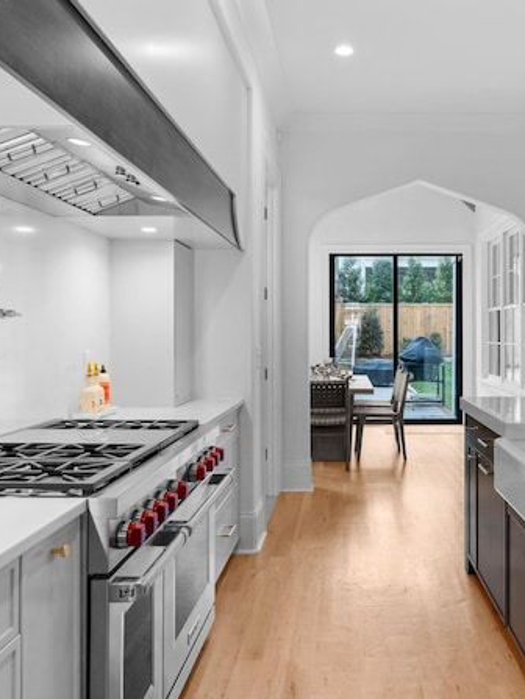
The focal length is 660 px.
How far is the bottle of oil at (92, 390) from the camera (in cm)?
279.3
